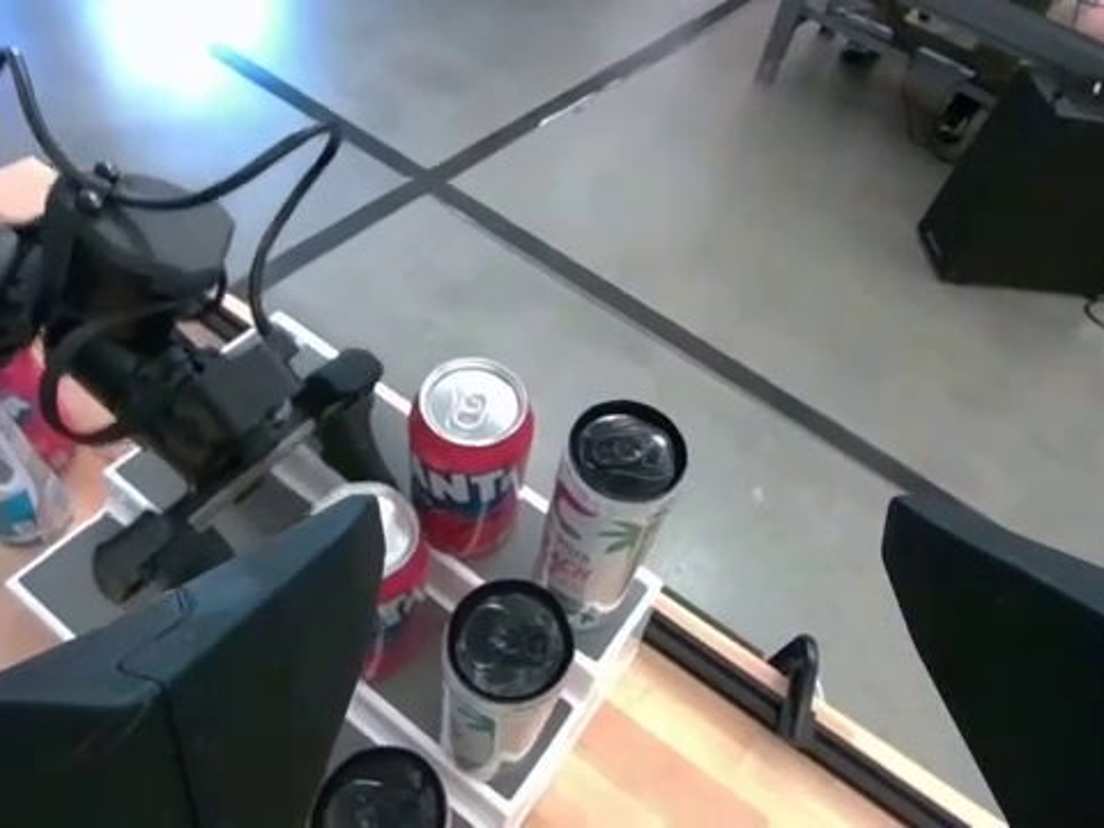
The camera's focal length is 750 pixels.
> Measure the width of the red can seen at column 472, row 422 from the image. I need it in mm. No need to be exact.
roughly 60 mm
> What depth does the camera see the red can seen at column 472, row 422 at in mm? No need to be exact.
roughly 373 mm
